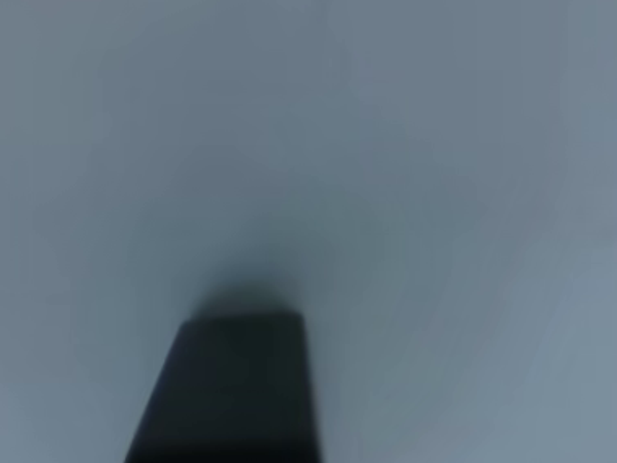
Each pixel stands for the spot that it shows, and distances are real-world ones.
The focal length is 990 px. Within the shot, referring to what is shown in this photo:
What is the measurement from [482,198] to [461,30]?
0.139 feet

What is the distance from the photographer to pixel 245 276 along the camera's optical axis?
0.846 feet

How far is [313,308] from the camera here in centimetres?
26.0

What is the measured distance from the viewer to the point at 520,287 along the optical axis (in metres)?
0.261

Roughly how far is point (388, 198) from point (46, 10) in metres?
0.098

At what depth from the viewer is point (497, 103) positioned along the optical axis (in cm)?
25.2

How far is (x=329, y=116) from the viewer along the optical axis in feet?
0.824

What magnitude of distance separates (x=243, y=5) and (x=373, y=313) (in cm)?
8.6

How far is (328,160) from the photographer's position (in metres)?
0.253

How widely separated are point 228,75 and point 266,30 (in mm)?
15

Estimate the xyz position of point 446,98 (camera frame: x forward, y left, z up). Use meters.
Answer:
(0.252, -0.035, 0.033)

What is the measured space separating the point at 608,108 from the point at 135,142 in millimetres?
119

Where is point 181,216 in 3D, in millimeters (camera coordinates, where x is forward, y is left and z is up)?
(254, 33, 4)

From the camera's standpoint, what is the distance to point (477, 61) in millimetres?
251

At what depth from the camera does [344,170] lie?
253 millimetres

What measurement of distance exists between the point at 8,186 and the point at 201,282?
5.5cm

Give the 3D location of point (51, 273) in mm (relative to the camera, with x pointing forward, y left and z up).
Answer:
(256, 67, -11)

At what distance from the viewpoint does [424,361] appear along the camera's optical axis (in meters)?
0.264
